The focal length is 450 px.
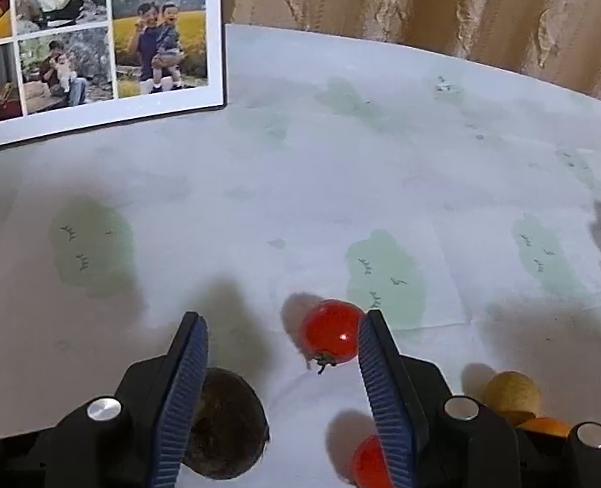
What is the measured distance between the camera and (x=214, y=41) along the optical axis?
0.299 meters

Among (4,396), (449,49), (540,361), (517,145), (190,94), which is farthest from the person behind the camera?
(449,49)

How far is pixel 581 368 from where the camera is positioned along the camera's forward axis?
216 mm

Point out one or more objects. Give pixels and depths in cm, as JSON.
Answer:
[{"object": "photo board", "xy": [30, 55], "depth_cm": 23.8}]

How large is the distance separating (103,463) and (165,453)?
0.045 ft

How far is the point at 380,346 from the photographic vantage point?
0.107 m

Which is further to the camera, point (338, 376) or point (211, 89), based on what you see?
point (211, 89)

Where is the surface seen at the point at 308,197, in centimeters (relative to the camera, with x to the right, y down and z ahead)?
(0.5, -2.9, 27.6)

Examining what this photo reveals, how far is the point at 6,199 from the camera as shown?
0.228m

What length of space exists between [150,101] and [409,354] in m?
0.239

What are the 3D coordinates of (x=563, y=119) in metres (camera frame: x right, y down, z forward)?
(0.303, -0.136, 0.441)

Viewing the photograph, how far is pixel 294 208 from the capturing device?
266 millimetres

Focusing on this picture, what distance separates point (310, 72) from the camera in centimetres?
38.5

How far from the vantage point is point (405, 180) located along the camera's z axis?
0.997 feet

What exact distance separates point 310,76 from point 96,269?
0.262m

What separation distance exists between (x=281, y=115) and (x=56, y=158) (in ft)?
0.551

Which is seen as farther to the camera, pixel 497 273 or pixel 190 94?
pixel 190 94

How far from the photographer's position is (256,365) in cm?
19.4
